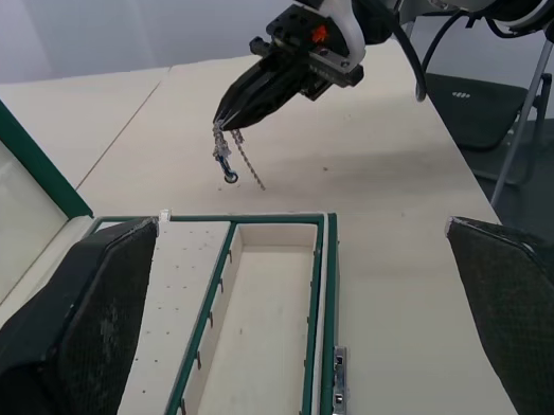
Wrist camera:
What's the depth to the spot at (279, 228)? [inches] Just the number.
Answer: 10.4
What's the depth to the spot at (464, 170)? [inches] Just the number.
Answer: 14.5
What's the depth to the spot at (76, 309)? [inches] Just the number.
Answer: 2.4
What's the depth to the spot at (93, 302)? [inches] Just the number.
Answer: 2.6
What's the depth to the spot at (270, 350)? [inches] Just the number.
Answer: 8.2
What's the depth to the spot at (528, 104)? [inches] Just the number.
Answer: 43.1
